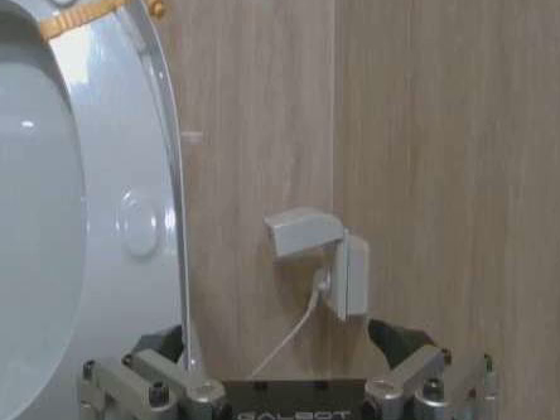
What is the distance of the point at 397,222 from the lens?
0.586m

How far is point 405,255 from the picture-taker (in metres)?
0.563

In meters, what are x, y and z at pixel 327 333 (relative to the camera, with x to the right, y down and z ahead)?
(0.083, 0.164, 0.732)

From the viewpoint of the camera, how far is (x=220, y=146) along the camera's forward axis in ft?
2.352

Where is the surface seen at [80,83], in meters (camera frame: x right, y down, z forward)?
(-0.190, -0.090, 0.385)

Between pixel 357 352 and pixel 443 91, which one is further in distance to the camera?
pixel 357 352

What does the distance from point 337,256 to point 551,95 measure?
355mm

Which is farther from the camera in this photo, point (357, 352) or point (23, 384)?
point (357, 352)

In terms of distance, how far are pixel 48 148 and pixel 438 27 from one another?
0.458 meters

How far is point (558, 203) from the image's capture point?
344 mm

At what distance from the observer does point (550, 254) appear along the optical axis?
350 mm

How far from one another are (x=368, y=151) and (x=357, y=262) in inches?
5.35

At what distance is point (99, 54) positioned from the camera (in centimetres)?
39.7

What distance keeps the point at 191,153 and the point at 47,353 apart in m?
0.372

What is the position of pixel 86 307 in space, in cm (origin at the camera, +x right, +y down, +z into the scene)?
(-16.2, 6.1, 33.8)

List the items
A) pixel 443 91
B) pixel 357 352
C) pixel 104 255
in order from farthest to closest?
pixel 357 352 > pixel 443 91 > pixel 104 255

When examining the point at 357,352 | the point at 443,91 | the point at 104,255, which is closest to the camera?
the point at 104,255

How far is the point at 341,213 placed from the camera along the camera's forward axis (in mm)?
752

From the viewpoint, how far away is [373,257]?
64.2 cm

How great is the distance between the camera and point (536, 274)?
363 millimetres

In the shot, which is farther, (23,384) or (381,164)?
(381,164)

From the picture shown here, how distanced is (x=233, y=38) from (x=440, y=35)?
0.363 m

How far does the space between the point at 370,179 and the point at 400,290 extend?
0.154 m
